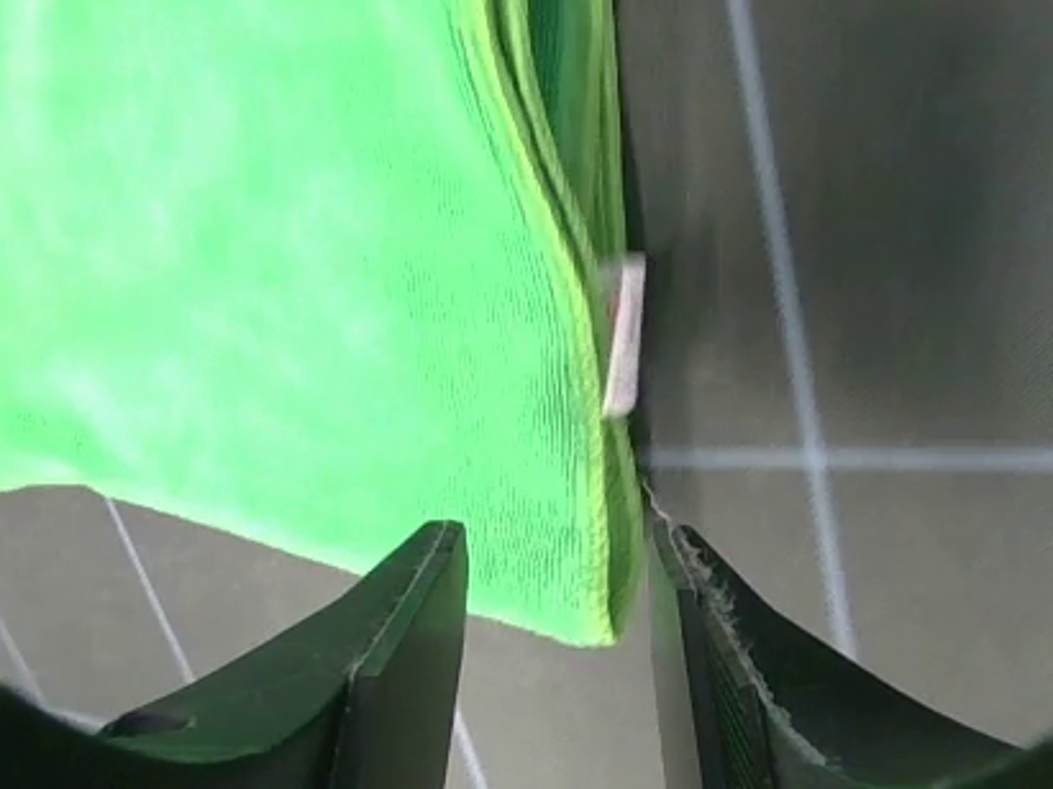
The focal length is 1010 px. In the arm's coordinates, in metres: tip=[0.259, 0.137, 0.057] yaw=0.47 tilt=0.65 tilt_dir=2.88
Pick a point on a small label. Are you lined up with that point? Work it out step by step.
Small label: at (623, 277)
Spot straight below the gripper: (678, 428)
Gap right in the image ~ -0.006 m
Gap up in the image ~ 0.030 m
Image right, in the arm's axes = (cos(yaw), sin(yaw)) = (cos(0.47), sin(0.47)) = (0.892, 0.453)
Image up, in the arm's axes = (-sin(yaw), cos(yaw)) = (-0.453, 0.892)
Move = gap right * image right + gap up * image up = -0.006 * (0.892, 0.453) + 0.030 * (-0.453, 0.892) = (-0.019, 0.024) m
New position = tip + move = (0.259, 0.137) + (-0.019, 0.024) = (0.240, 0.161) m
Length of the move = sqrt((-0.019)**2 + 0.024**2) = 0.031 m
Lined up (within 0.02 m)? 0.031 >= 0.02, so no
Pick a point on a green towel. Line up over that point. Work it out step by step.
Green towel: at (185, 162)
Spot straight below the gripper: (678, 428)
Gap right in the image ~ -0.098 m
Gap up in the image ~ 0.041 m
Image right, in the arm's axes = (cos(yaw), sin(yaw)) = (cos(0.47), sin(0.47)) = (0.892, 0.453)
Image up, in the arm's axes = (-sin(yaw), cos(yaw)) = (-0.453, 0.892)
Move = gap right * image right + gap up * image up = -0.098 * (0.892, 0.453) + 0.041 * (-0.453, 0.892) = (-0.106, -0.008) m
New position = tip + move = (0.259, 0.137) + (-0.106, -0.008) = (0.153, 0.129) m
Length of the move = sqrt((-0.106)**2 + (-0.008)**2) = 0.106 m
Already lined up (within 0.02 m)? 0.106 >= 0.02, so no
